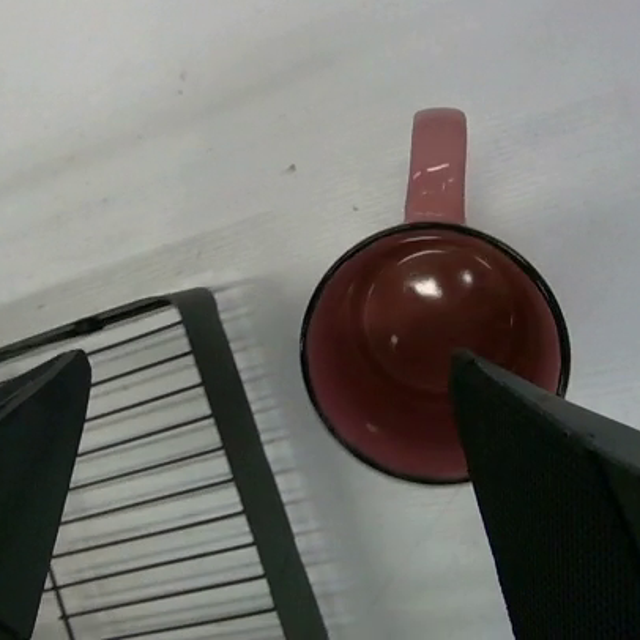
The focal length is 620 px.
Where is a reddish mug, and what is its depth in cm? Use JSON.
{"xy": [432, 349], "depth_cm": 30.7}
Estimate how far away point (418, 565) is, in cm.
32.1
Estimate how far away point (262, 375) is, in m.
0.34
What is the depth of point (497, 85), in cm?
29.8
